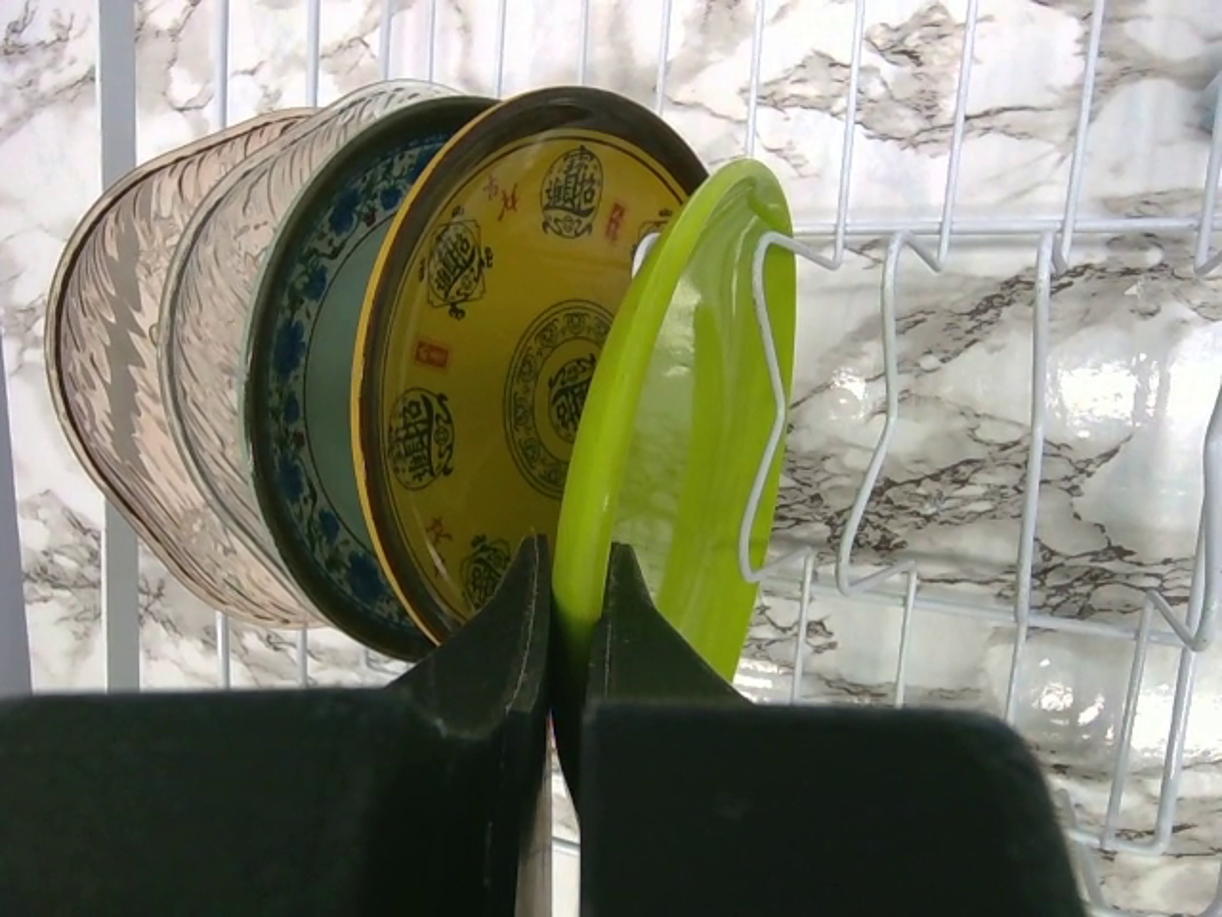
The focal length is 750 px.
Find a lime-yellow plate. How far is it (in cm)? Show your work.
Pixel: (503, 272)
Opposite edges: (389, 576), (595, 90)
Size in the image = √((595 − 389)² + (576 − 90)²) = 528 px
Real size ≈ 12.1 cm
Distance from the camera = focal length × real size / size in the image = 750 × 12.1 / 528 = 17.2 cm
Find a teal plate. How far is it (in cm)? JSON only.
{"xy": [333, 230], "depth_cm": 16.2}
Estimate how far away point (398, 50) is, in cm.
29.7
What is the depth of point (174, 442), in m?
0.155
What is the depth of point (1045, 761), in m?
0.236
